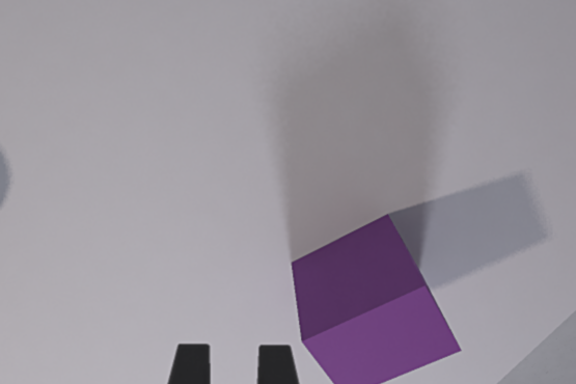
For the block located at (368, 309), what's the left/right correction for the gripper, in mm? 56 mm right
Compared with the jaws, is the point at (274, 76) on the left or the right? right
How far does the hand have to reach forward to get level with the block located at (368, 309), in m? 0.093 m
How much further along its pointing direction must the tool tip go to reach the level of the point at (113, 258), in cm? 15.5 cm
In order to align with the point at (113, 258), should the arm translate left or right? left
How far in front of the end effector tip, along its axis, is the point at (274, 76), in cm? 15.3 cm
